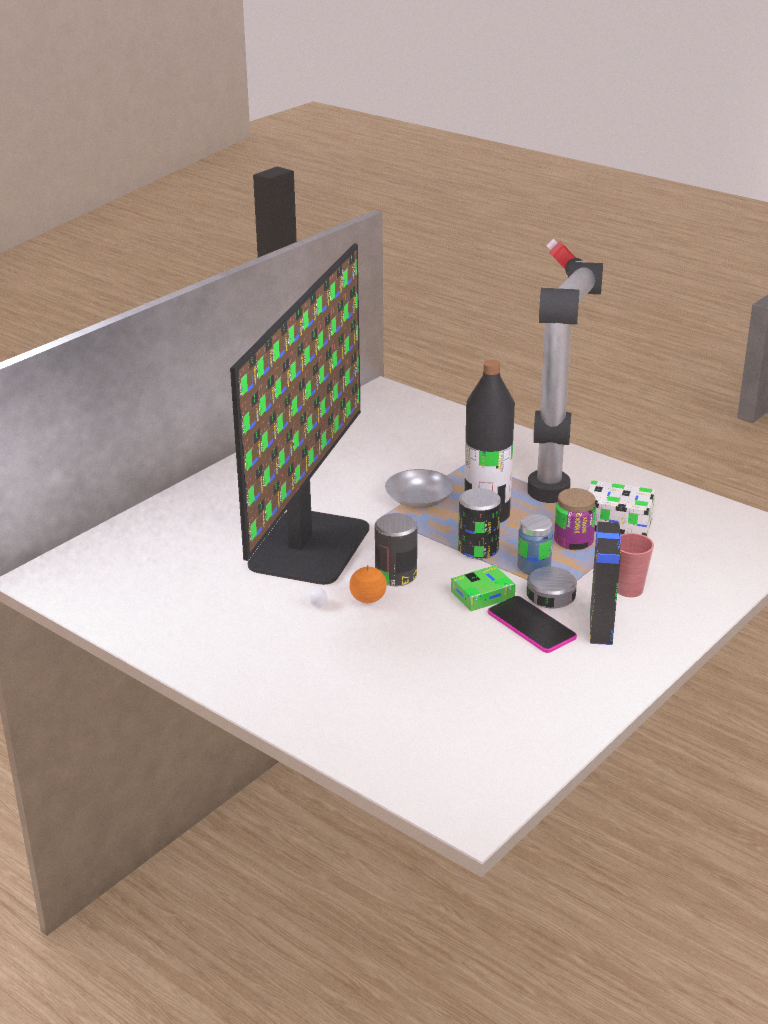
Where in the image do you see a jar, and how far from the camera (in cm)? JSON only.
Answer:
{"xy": [534, 543], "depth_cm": 248.8}

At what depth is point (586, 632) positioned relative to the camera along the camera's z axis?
238.4 centimetres

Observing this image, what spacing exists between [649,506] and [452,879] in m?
1.00

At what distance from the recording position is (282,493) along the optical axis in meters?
2.42

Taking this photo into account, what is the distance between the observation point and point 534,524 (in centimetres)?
249.3

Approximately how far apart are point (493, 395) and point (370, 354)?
0.68 meters

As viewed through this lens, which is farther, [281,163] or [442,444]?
[281,163]

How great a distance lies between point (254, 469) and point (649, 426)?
285.0 centimetres

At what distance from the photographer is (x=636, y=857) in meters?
3.15

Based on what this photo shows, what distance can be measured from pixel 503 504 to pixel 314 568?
0.39m

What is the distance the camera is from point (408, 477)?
279.7 cm

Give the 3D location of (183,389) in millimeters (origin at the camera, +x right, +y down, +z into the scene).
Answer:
(-385, -235, 2752)

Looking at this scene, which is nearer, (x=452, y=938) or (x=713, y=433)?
(x=452, y=938)

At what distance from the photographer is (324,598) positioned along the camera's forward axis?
8.005ft

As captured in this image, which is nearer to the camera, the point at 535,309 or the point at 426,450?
the point at 426,450

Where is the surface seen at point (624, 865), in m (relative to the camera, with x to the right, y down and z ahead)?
(0.525, 0.771, 3.126)

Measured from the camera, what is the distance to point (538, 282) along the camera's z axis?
6.02 m

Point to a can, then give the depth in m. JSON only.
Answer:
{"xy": [396, 548], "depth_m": 2.462}

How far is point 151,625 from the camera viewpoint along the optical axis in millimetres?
2411
